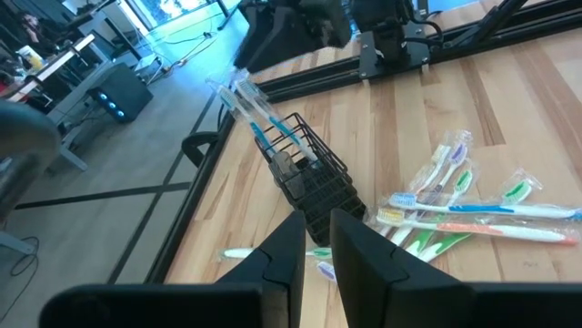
Q: The spot at pixel (192, 19) is how far from the spot at pixel (323, 252)? [millimeters]
A: 5002 mm
Q: depth of the spot at pixel (323, 252)
[millimeters]
A: 373 mm
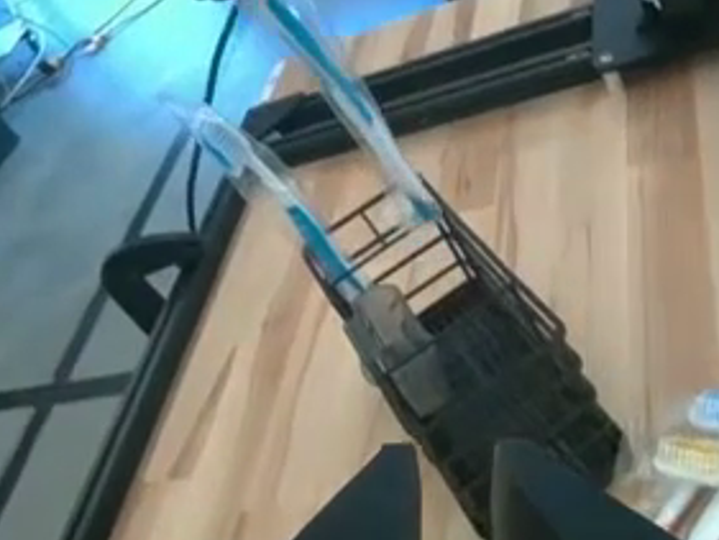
Q: The spot at pixel (72, 78) is how far from the spot at pixel (397, 346)? [millimeters]
A: 3948 mm
Q: depth of the spot at pixel (78, 116)
[millimeters]
A: 3606 mm
